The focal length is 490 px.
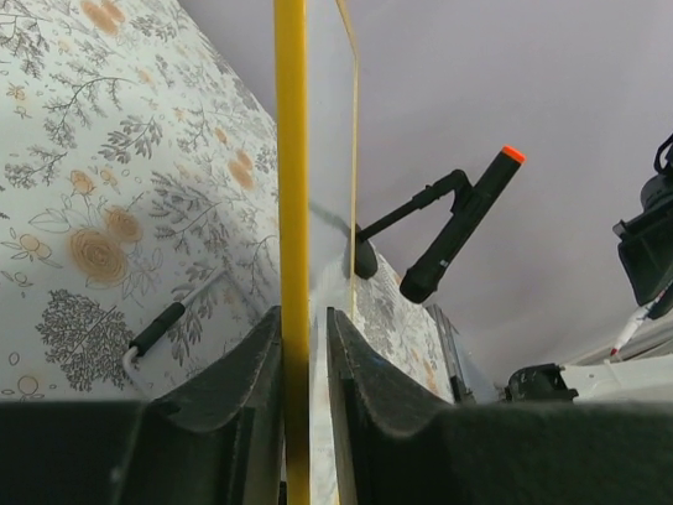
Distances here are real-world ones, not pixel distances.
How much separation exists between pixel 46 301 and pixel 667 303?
1.545 feet

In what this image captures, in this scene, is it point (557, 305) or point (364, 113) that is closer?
point (364, 113)

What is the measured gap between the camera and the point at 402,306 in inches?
31.07

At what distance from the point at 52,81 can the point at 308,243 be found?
329mm

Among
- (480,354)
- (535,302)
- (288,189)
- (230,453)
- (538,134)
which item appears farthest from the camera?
(480,354)

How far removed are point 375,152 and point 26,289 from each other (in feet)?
2.141

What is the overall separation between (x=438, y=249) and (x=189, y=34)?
445 millimetres

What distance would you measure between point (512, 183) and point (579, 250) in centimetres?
18.7

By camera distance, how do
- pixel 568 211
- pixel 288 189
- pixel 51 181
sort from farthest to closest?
pixel 568 211 → pixel 51 181 → pixel 288 189

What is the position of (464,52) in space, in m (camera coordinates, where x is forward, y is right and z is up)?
(0.740, 0.193, 0.302)

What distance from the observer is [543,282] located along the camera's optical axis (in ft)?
3.051

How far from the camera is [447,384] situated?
0.771 meters

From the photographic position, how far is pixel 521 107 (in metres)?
0.775

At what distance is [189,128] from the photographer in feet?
1.608

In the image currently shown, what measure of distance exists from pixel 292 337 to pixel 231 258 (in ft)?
1.049

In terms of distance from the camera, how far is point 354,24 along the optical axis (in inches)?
28.65

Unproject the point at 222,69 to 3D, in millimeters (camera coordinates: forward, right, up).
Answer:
(674, -161, 257)

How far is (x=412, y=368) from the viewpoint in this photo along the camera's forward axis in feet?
2.197

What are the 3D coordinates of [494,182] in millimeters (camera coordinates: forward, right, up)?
(637, 203, 90)

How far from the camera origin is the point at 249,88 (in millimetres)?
776

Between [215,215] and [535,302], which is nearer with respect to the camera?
[215,215]

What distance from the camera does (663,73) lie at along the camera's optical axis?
741 mm

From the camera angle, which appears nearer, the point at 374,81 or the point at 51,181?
the point at 51,181
